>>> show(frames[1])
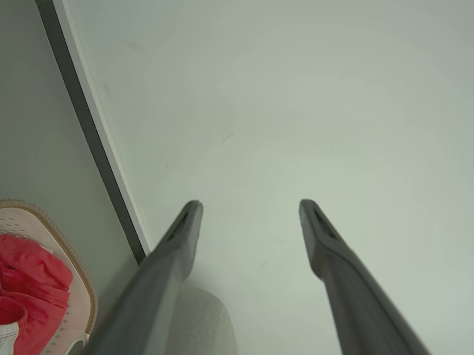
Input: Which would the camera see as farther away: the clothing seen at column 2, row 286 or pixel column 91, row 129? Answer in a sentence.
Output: Comparing pixel column 91, row 129 and the clothing seen at column 2, row 286, the more distant object is pixel column 91, row 129.
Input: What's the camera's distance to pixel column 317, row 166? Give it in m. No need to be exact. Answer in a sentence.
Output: Pixel column 317, row 166 sits 0.59 metres from the camera.
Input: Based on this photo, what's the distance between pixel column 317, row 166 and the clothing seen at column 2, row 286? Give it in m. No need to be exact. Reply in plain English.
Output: Straight-line distance, pixel column 317, row 166 to the clothing seen at column 2, row 286: 0.62 metres.
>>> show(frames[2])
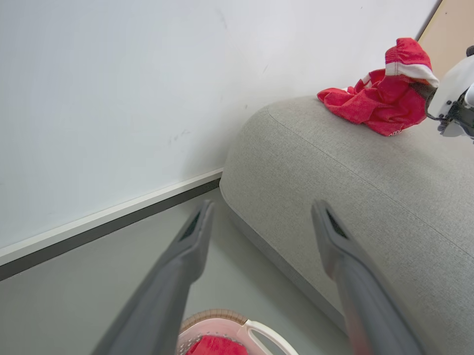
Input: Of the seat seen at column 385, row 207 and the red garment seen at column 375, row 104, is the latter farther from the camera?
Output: yes
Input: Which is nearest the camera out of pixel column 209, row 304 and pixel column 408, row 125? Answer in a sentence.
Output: Of the two, pixel column 209, row 304 and pixel column 408, row 125, the one nearest the camera is pixel column 408, row 125.
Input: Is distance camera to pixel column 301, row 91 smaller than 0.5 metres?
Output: no
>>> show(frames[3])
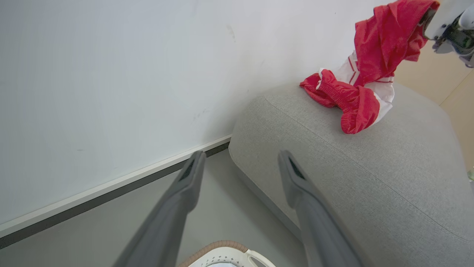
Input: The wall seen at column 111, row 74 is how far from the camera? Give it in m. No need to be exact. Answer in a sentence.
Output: From where the picture was taken, the wall seen at column 111, row 74 is about 0.32 metres away.
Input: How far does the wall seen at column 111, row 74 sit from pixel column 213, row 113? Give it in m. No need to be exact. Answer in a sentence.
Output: From pixel column 213, row 113 to the wall seen at column 111, row 74 it is 0.31 metres.
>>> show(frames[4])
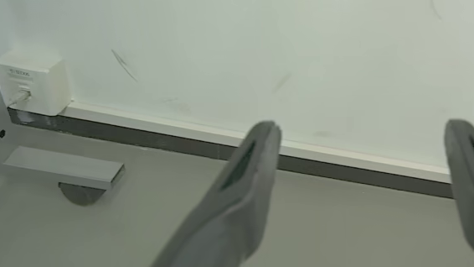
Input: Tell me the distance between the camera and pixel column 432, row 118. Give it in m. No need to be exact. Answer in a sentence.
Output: The camera is separated from pixel column 432, row 118 by 0.64 metres.
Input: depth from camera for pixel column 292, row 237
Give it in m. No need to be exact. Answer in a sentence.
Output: From the viewpoint of this photo, pixel column 292, row 237 is 0.69 metres away.
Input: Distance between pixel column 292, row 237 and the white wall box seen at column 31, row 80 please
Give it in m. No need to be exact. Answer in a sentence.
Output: The distance from pixel column 292, row 237 to the white wall box seen at column 31, row 80 is 0.50 metres.
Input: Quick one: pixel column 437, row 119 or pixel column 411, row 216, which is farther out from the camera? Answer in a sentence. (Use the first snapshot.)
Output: From the camera's viewpoint, the farther of pixel column 411, row 216 and pixel column 437, row 119 is pixel column 411, row 216.
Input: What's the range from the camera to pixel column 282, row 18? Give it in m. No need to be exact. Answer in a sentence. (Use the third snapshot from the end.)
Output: Pixel column 282, row 18 is at a depth of 0.53 metres.
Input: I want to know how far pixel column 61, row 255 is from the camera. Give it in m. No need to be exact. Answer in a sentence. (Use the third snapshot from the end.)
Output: Judging by eye, pixel column 61, row 255 is 0.48 metres from the camera.
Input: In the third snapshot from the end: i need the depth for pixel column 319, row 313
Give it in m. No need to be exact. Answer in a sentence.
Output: The range from the camera to pixel column 319, row 313 is 0.50 metres.
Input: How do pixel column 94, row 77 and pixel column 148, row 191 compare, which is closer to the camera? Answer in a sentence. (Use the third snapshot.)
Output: Of pixel column 94, row 77 and pixel column 148, row 191, the camera is closer to pixel column 94, row 77.
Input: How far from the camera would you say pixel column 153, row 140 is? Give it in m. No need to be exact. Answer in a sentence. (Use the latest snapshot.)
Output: The camera sees pixel column 153, row 140 at a depth of 0.83 metres.
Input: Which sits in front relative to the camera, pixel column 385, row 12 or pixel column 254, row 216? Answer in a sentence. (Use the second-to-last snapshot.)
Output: Between pixel column 385, row 12 and pixel column 254, row 216, the lens is nearest to pixel column 385, row 12.
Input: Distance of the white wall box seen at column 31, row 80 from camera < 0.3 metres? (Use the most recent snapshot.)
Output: no
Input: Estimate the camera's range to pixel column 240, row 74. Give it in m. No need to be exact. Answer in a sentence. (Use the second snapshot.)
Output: Measured from the camera, pixel column 240, row 74 is 0.54 metres away.
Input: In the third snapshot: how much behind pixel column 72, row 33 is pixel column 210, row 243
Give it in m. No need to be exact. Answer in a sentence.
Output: Along the optical axis, pixel column 210, row 243 lies beyond pixel column 72, row 33 by 0.22 metres.
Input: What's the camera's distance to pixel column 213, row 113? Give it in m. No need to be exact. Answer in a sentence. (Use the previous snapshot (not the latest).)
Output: The image puts pixel column 213, row 113 at a depth of 0.59 metres.
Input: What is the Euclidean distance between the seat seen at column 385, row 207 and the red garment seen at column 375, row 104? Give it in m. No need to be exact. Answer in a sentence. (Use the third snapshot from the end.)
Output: The Euclidean distance from the seat seen at column 385, row 207 to the red garment seen at column 375, row 104 measures 0.18 metres.
